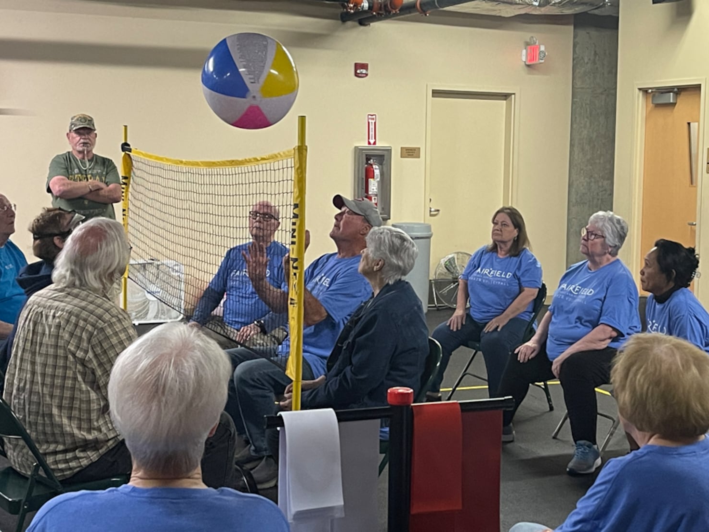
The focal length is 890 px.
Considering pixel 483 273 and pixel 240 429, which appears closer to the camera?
pixel 240 429

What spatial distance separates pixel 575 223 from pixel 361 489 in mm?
8435

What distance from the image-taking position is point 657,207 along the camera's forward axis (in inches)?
364

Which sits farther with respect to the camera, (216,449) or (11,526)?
(11,526)

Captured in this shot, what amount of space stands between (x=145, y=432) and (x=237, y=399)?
262cm

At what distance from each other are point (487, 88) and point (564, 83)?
1.03 metres

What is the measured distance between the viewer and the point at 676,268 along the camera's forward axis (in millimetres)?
4219

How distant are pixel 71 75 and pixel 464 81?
4.13 meters

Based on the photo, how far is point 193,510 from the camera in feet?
5.52

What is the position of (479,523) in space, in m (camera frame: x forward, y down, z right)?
(2.51, 0.73, 0.35)

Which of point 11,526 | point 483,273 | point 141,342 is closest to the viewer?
point 141,342

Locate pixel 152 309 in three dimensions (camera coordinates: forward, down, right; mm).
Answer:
(8351, 409, -1894)

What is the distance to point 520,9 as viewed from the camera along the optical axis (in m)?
8.86

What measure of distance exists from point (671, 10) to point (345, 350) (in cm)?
656

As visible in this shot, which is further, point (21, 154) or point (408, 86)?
point (408, 86)

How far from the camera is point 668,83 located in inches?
347

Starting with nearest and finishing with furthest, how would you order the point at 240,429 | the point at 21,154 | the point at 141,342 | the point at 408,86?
the point at 141,342
the point at 240,429
the point at 21,154
the point at 408,86

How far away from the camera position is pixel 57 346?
2890 mm

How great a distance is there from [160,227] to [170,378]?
6412mm

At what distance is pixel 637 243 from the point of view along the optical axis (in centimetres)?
938

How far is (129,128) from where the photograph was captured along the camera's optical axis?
8290 mm

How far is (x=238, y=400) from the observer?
4243 mm

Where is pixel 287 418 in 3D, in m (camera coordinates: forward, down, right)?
(2.30, 0.39, -0.17)
